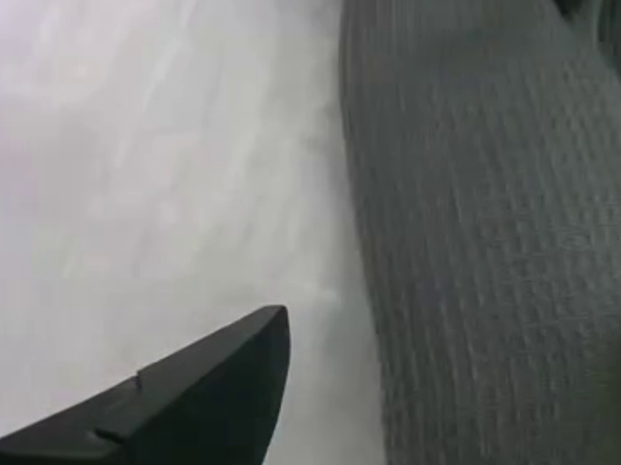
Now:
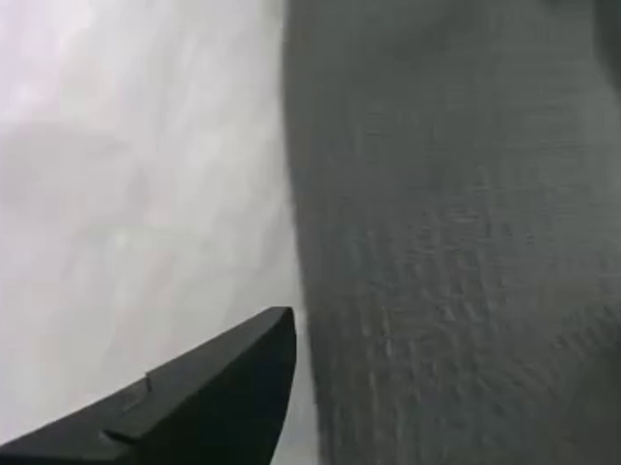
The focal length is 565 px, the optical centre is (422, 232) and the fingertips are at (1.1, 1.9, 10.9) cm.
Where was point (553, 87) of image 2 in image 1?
[579, 102]
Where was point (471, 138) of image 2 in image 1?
[507, 145]
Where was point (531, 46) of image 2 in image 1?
[559, 68]
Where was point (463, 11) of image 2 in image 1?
[499, 34]
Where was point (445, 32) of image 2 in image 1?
[482, 51]
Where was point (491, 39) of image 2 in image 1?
[519, 55]
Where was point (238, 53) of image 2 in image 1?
[278, 55]
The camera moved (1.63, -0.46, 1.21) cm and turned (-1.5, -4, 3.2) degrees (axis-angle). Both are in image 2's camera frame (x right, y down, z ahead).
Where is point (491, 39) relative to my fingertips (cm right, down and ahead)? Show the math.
In image 1: (519, 55)
Lens distortion: small
Corrected for the turn = (519, 55) rotated by (1.5, 4, -3.2) degrees = (550, 30)
Shift in x = 550 − 491 = 59 px
Pixels from centre = 550 − 422 = 128 px
Depth = (focal length × move right − pixels from centre × move ahead) / shift = (565 × 1.63 − 128 × 1.21) / 59 = (920.95 − 154.88) / 59 = 766.07 / 59 = 13.0 cm
Right of the camera = (x − centre x) × depth / focal length = (491 − 422) × 13.0 / 565 = 1.6 cm
Down from the camera = (y − centre y) × depth / focal length = (39 − 232) × 13.0 / 565 = -4.4 cm
Offset = (right, down, depth) − fingertips = (1.6, -4.4, 13.0) − (1.1, 1.9, 10.9) = (0.5, -6.3, 2.1) cm
Would the fingertips close on that exact spot? no
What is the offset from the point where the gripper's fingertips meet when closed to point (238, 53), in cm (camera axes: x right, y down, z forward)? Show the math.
In image 1: (278, 55)
Lens distortion: small
Corrected for the turn = (278, 55) rotated by (1.5, 4, -3.2) degrees = (308, 49)
Shift in x = 308 − 238 = 70 px
Pixels from centre = 308 − 422 = -114 px
Depth = (focal length × move right − pixels from centre × move ahead) / shift = (565 × 1.63 − (-114) × 1.21) / 70 = (920.95 − (-137.94)) / 70 = 1058.89 / 70 = 15.1 cm
Right of the camera = (x − centre x) × depth / focal length = (238 − 422) × 15.1 / 565 = -4.9 cm
Down from the camera = (y − centre y) × depth / focal length = (53 − 232) × 15.1 / 565 = -4.8 cm
Offset = (right, down, depth) − fingertips = (-4.9, -4.8, 15.1) − (1.1, 1.9, 10.9) = (-6.0, -6.7, 4.2) cm
Would the fingertips close on that exact spot? no
